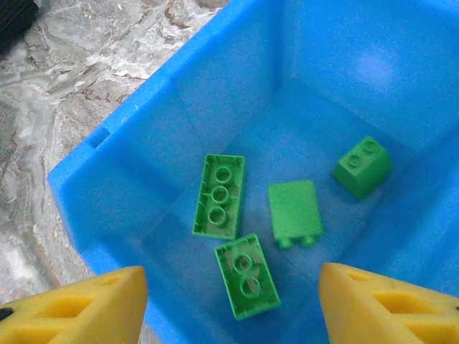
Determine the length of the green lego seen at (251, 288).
48 millimetres.
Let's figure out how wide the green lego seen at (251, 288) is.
31 millimetres.
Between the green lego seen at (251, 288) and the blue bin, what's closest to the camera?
The green lego.
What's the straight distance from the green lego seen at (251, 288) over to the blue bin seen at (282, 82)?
173 millimetres.
